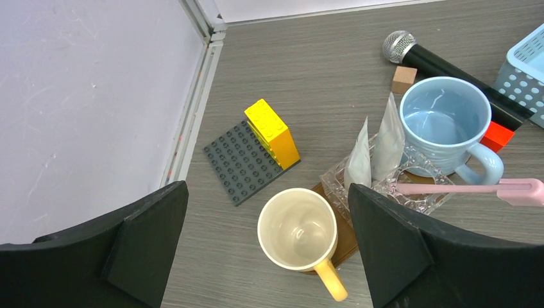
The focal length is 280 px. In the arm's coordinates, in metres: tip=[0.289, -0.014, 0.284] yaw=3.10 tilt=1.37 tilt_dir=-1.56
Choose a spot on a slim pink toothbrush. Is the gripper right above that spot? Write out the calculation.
Slim pink toothbrush: at (520, 192)
Going straight down, the gripper lands at: (313, 254)
Offset right in the picture: about 0.168 m
Offset up in the picture: about 0.016 m
Picture right, in the arm's axes = (cos(yaw), sin(yaw)) = (cos(3.10), sin(3.10)) = (-0.999, 0.042)
Picture up, in the arm's axes = (-sin(yaw), cos(yaw)) = (-0.042, -0.999)
Move = offset right * picture right + offset up * picture up = 0.168 * (-0.999, 0.042) + 0.016 * (-0.042, -0.999) = (-0.169, -0.009) m
Goal = tip + move = (0.289, -0.014) + (-0.169, -0.009) = (0.120, -0.023) m
Distance to move = sqrt((-0.169)^2 + (-0.009)^2) = 0.169 m
Lined up (within 0.02 m)? 0.169 >= 0.02, so no
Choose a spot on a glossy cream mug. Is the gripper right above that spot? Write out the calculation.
Glossy cream mug: at (297, 230)
Going straight down, the gripper lands at: (313, 254)
Offset right in the picture: about -0.019 m
Offset up in the picture: about 0.030 m
Picture right, in the arm's axes = (cos(yaw), sin(yaw)) = (cos(3.10), sin(3.10)) = (-0.999, 0.042)
Picture up, in the arm's axes = (-sin(yaw), cos(yaw)) = (-0.042, -0.999)
Move = offset right * picture right + offset up * picture up = -0.019 * (-0.999, 0.042) + 0.030 * (-0.042, -0.999) = (0.018, -0.031) m
Goal = tip + move = (0.289, -0.014) + (0.018, -0.031) = (0.307, -0.045) m
Distance to move = sqrt(0.018^2 + (-0.031)^2) = 0.036 m
Lined up (within 0.02 m)? 0.036 >= 0.02, so no
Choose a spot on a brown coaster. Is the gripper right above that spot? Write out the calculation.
Brown coaster: at (346, 248)
Going straight down, the gripper lands at: (313, 254)
Offset right in the picture: about 0.042 m
Offset up in the picture: about 0.007 m
Picture right, in the arm's axes = (cos(yaw), sin(yaw)) = (cos(3.10), sin(3.10)) = (-0.999, 0.042)
Picture up, in the arm's axes = (-sin(yaw), cos(yaw)) = (-0.042, -0.999)
Move = offset right * picture right + offset up * picture up = 0.042 * (-0.999, 0.042) + 0.007 * (-0.042, -0.999) = (-0.042, -0.005) m
Goal = tip + move = (0.289, -0.014) + (-0.042, -0.005) = (0.247, -0.019) m
Distance to move = sqrt((-0.042)^2 + (-0.005)^2) = 0.042 m
Lined up (within 0.02 m)? 0.042 >= 0.02, so no
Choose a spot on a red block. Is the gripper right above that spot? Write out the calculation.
Red block: at (497, 136)
Going straight down, the gripper lands at: (313, 254)
Offset right in the picture: about 0.252 m
Offset up in the picture: about 0.138 m
Picture right, in the arm's axes = (cos(yaw), sin(yaw)) = (cos(3.10), sin(3.10)) = (-0.999, 0.042)
Picture up, in the arm's axes = (-sin(yaw), cos(yaw)) = (-0.042, -0.999)
Move = offset right * picture right + offset up * picture up = 0.252 * (-0.999, 0.042) + 0.138 * (-0.042, -0.999) = (-0.258, -0.127) m
Goal = tip + move = (0.289, -0.014) + (-0.258, -0.127) = (0.031, -0.141) m
Distance to move = sqrt((-0.258)^2 + (-0.127)^2) = 0.288 m
Lined up (within 0.02 m)? 0.288 >= 0.02, so no
